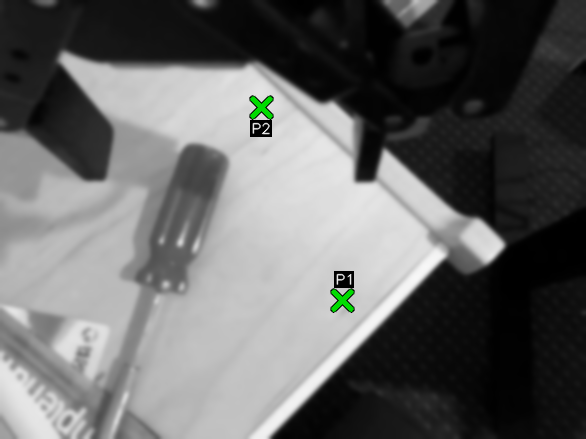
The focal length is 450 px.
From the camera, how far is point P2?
30.1 centimetres.
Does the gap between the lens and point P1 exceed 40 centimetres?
no
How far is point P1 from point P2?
I'd say 13.9 centimetres.
